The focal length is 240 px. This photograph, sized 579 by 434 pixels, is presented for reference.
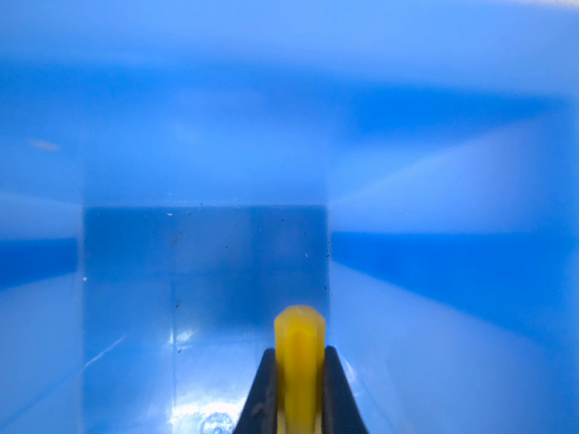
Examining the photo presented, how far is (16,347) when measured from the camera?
3.72 inches

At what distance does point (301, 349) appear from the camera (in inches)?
3.05

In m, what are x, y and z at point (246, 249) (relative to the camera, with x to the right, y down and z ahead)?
(-0.024, 0.017, 0.137)

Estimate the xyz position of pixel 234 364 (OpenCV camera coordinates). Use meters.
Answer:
(-0.030, 0.076, 0.135)

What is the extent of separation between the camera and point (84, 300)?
5.03 inches

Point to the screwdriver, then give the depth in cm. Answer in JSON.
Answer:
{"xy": [299, 327], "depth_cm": 8.0}

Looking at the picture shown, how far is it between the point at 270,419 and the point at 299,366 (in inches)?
0.80

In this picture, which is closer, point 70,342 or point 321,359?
point 321,359

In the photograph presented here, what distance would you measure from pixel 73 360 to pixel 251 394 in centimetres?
11.2

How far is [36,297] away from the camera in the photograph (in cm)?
10.2

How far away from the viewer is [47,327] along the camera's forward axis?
10.8 cm

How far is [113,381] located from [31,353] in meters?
0.042

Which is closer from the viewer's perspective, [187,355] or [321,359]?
[321,359]

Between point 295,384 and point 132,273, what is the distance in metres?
0.104

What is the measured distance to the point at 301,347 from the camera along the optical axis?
0.078 meters

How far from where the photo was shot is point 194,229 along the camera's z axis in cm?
13.5

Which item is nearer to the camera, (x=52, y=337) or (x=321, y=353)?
(x=321, y=353)

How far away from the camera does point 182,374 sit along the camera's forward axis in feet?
0.431

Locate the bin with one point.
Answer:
[481, 169]
